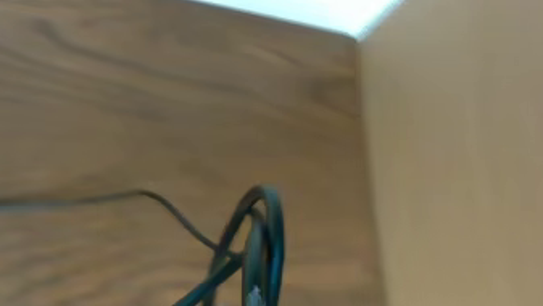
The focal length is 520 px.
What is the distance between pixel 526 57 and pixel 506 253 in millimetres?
175

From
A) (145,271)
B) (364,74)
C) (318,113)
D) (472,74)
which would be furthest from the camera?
(364,74)

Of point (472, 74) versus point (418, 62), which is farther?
point (418, 62)

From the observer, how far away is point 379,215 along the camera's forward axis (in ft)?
2.10

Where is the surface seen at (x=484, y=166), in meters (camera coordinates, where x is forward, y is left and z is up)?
(0.505, -0.201, -0.014)

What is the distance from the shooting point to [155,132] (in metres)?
0.55

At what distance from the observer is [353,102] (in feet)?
2.25

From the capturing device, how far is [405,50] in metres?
0.63

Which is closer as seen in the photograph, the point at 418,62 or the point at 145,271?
the point at 145,271

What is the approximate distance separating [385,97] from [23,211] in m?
0.43

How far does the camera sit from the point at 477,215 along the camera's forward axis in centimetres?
50.7

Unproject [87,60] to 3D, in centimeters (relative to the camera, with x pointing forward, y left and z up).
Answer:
(54.1, 19.1, 9.6)

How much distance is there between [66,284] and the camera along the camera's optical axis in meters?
0.46

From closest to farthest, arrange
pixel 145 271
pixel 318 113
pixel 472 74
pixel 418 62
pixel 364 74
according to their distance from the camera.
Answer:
pixel 145 271 → pixel 472 74 → pixel 418 62 → pixel 318 113 → pixel 364 74

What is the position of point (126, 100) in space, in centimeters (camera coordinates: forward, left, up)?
(54.4, 15.2, 5.4)

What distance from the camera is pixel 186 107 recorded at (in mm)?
573

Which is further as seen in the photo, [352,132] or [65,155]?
[352,132]

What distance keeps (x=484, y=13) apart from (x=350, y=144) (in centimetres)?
21.3

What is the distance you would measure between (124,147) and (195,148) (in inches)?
2.98

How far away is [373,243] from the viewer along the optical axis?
2.049 feet

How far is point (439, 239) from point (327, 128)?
191mm

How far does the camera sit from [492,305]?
48.0cm

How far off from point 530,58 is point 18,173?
47.1 cm
